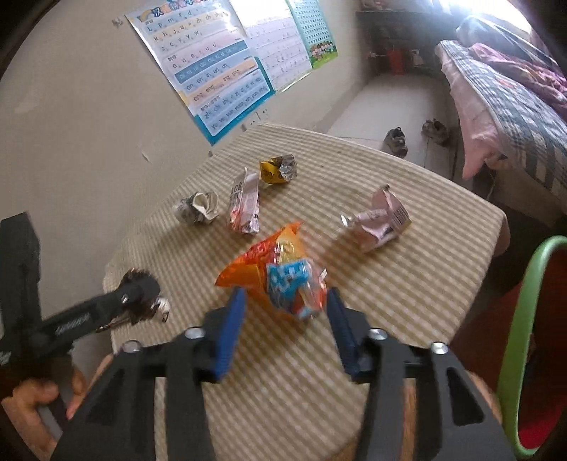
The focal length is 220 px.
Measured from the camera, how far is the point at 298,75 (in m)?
0.852

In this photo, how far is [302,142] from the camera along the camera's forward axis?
0.369 m

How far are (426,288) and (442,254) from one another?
0.041m

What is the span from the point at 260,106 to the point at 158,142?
1.459 feet

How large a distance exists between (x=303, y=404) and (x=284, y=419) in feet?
0.081

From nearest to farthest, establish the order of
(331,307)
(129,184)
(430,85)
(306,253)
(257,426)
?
(331,307)
(257,426)
(306,253)
(129,184)
(430,85)

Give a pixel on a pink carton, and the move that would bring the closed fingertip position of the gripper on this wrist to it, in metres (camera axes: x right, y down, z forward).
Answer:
(377,220), offset (0.087, -0.055, 0.063)

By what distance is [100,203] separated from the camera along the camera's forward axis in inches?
16.59

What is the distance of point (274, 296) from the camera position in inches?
6.05

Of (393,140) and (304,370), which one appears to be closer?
(304,370)

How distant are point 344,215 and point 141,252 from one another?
38.4cm

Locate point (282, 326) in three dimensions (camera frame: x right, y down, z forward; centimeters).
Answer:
(-0.2, 8.6, 20.3)

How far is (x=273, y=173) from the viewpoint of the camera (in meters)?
0.306

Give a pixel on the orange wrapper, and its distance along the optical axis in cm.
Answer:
[280,273], 15.2 cm

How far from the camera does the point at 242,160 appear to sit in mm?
407

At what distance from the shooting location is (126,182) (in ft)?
1.539

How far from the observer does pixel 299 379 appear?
0.549 ft

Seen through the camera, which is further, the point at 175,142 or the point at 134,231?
the point at 175,142

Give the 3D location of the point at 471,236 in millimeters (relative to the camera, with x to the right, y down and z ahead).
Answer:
(203, -3, 172)

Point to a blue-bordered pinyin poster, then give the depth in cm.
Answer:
(212, 74), 54.5 cm
